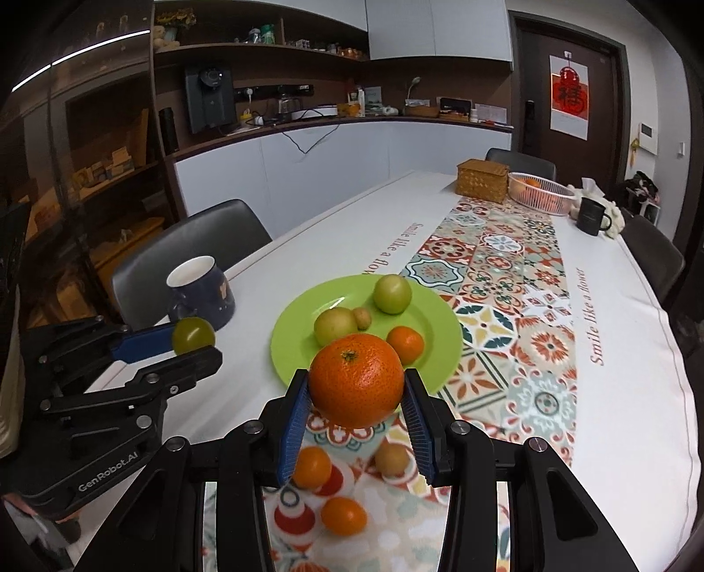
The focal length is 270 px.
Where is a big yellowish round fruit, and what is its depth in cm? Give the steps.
Location: (392, 296)
Edges: (392, 274), (392, 314)
Apparent size = 314 - 274 = 40 px
Real size ≈ 4.9 cm
Depth = focal length · real size / apparent size = 270 · 4.9 / 40 = 33.1 cm
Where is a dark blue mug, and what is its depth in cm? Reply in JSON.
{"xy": [199, 284], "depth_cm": 30.4}
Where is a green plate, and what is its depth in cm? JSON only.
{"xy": [429, 314], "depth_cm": 32.8}
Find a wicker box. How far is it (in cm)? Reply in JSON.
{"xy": [480, 179], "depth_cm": 70.9}
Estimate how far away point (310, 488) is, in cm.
17.9
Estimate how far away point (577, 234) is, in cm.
55.8
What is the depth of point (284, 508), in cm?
17.3
